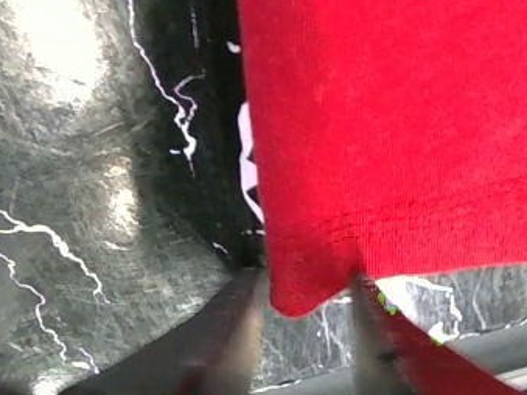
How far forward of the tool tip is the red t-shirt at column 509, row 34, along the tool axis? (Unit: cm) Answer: 3cm.
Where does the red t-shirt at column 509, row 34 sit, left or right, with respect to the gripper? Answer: Right.
